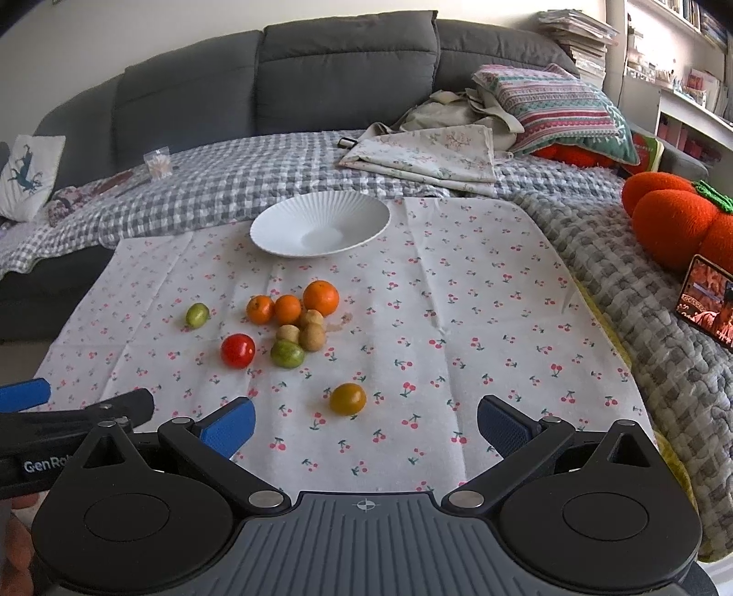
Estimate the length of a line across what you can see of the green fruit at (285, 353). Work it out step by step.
Real span ≈ 3.4 cm
Edges: (271, 349), (303, 360)
Span in the image = √((303 - 271)² + (360 - 349)²) = 34 px
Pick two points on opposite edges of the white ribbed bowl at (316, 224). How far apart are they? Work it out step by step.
Real span ≈ 21.1 cm
Edges: (251, 237), (389, 210)
Span in the image = √((389 - 251)² + (237 - 210)²) = 141 px
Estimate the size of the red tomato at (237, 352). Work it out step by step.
Real span ≈ 3.6 cm
Edges: (237, 333), (237, 368)
Span in the image = 368 - 333 = 35 px
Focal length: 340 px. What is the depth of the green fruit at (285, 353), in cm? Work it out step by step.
Depth = focal length × real span / span in the image = 340 × 3.4 / 34 = 34.0 cm
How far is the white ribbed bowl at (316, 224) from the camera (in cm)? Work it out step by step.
Depth = focal length × real span / span in the image = 340 × 21.1 / 141 = 50.9 cm
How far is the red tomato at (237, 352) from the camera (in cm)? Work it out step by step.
Depth = focal length × real span / span in the image = 340 × 3.6 / 35 = 35.0 cm
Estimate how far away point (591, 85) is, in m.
0.619
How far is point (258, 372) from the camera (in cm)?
33.9
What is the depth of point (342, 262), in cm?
48.0
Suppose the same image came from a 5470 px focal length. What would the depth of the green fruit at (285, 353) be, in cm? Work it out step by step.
Depth = focal length × real span / span in the image = 5470 × 3.4 / 34 = 547.0 cm
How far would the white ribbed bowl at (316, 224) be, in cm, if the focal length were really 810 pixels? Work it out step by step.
Depth = focal length × real span / span in the image = 810 × 21.1 / 141 = 121.2 cm
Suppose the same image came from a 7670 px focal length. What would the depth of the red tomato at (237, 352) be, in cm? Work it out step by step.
Depth = focal length × real span / span in the image = 7670 × 3.6 / 35 = 788.9 cm
